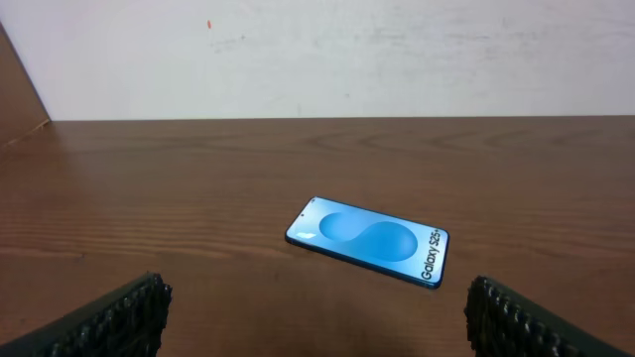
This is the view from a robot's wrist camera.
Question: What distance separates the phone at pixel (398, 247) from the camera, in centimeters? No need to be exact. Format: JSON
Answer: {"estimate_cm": 32}

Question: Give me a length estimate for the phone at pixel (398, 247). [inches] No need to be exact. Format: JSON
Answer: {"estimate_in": 6}

